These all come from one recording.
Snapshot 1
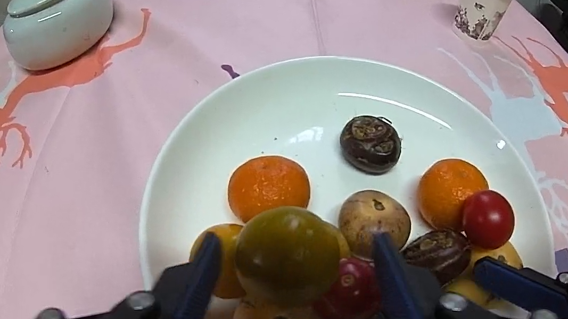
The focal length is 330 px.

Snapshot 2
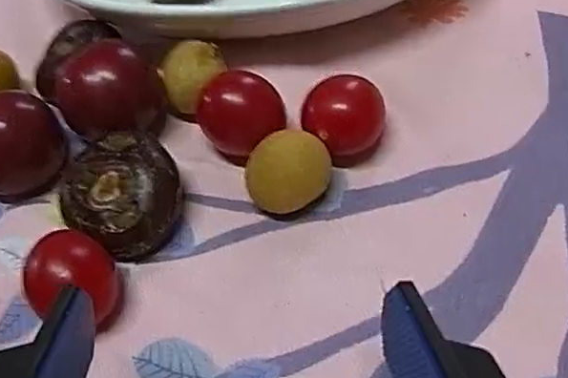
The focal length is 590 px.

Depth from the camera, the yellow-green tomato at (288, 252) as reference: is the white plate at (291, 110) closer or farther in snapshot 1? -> Farther.
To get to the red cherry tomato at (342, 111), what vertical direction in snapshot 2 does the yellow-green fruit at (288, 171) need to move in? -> Up.
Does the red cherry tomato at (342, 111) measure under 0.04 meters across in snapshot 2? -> Yes.
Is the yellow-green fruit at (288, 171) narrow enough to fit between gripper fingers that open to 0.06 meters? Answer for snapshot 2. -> Yes.
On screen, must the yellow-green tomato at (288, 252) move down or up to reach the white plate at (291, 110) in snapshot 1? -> Up.
